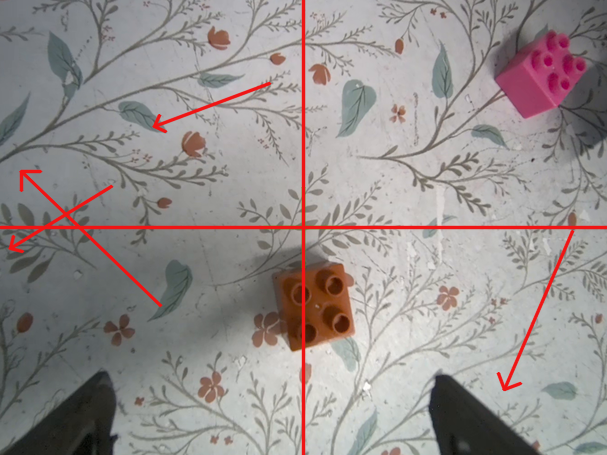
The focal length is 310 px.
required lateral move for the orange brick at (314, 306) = right
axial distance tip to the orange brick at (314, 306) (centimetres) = 4.5
